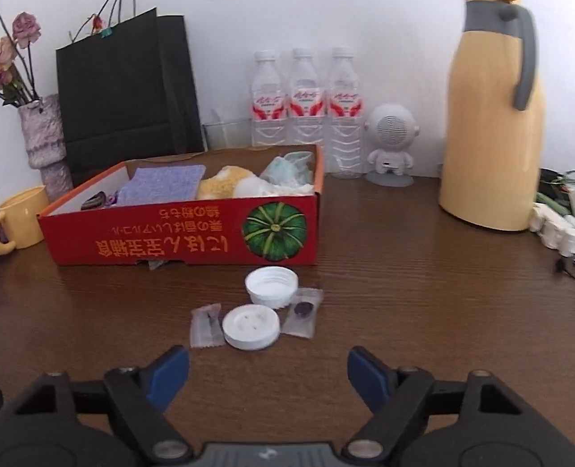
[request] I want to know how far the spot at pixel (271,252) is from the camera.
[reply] 31.0cm
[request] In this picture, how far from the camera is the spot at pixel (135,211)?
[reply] 29.9cm
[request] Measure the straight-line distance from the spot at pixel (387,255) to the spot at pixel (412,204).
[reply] 15.7cm
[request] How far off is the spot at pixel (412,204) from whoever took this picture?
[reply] 44.8cm
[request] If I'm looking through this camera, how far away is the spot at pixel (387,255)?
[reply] 32.7cm
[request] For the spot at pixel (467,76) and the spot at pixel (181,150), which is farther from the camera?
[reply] the spot at pixel (181,150)
